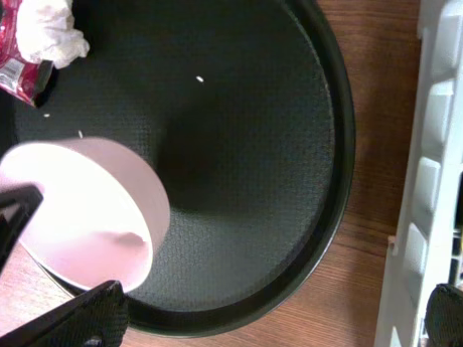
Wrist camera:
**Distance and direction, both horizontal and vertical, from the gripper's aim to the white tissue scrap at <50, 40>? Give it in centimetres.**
left: 19 cm / up: 7 cm

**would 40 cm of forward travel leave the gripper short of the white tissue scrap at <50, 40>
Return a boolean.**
false

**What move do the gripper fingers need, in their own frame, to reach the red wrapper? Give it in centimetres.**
left: 24 cm / up: 3 cm / forward: 24 cm

